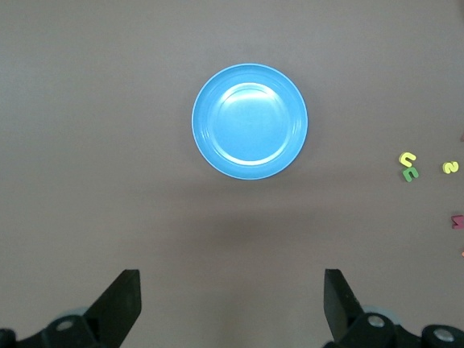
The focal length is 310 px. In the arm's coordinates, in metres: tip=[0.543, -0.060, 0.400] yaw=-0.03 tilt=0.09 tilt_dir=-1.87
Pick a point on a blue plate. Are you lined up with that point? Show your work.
Blue plate: at (249, 116)
Going straight down, the gripper lands at: (252, 153)
Offset right in the picture ≈ -0.005 m
Offset up in the picture ≈ 0.066 m
Picture right, in the arm's axes = (cos(yaw), sin(yaw)) = (cos(-0.03), sin(-0.03)) = (1.000, -0.030)
Picture up, in the arm's axes = (-sin(yaw), cos(yaw)) = (0.030, 1.000)
Move = offset right × picture right + offset up × picture up = -0.005 × (1.000, -0.030) + 0.066 × (0.030, 1.000) = (-0.003, 0.066) m
Goal = tip + move = (0.543, -0.060) + (-0.003, 0.066) = (0.540, 0.006) m
Length of the move = √((-0.003)² + 0.066²) = 0.066 m
Lined up (within 0.02 m)? 0.066 ≥ 0.02, so no
